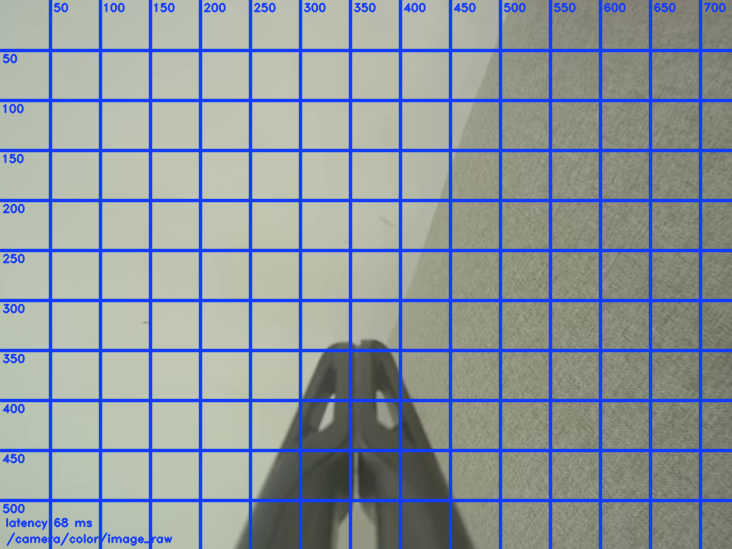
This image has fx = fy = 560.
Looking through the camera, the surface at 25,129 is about 54.5 centimetres away.
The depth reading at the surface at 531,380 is 26.5 centimetres.
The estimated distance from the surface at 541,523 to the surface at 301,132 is 45.0 centimetres.
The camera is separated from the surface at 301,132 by 57.4 centimetres.
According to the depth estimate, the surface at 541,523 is 22.4 centimetres from the camera.
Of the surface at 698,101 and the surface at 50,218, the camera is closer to the surface at 698,101.
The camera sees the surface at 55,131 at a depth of 55.4 centimetres.
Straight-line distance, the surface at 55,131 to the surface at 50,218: 8.6 centimetres.
